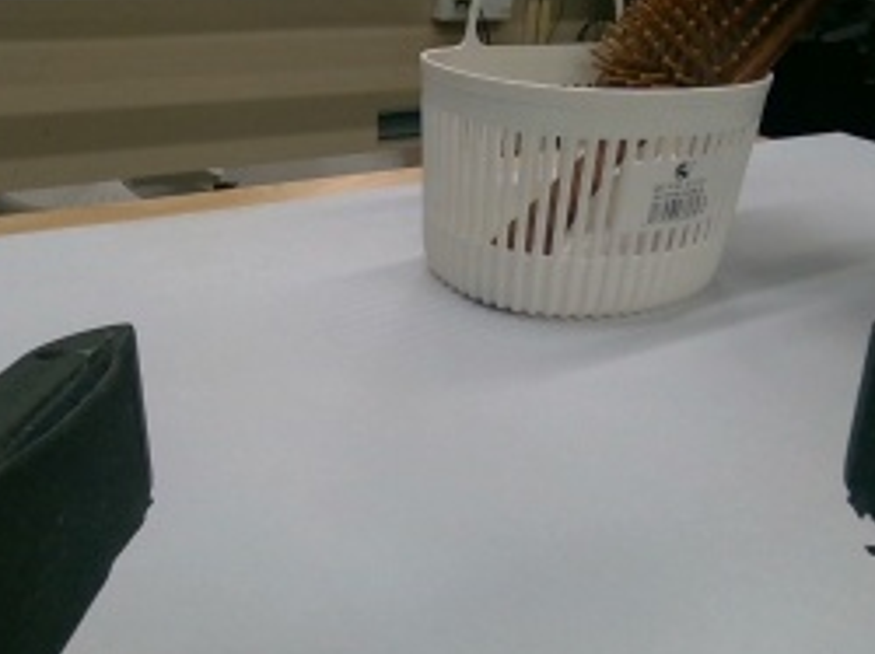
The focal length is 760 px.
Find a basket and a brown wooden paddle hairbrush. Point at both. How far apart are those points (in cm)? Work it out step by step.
Basket: at (579, 176), depth ≈ 30.3 cm
Brown wooden paddle hairbrush: at (708, 26), depth ≈ 35.3 cm
Offset across the image ≈ 10.7 cm
Depth offset = 35.3 − 30.3 = 5.0 cm
Total distance = √(offset across the image² + depth offset²) = √(10.7² + 5.0²) = 11.8 cm
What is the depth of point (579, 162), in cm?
30.0
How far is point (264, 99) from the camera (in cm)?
148.8
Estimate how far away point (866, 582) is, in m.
0.21
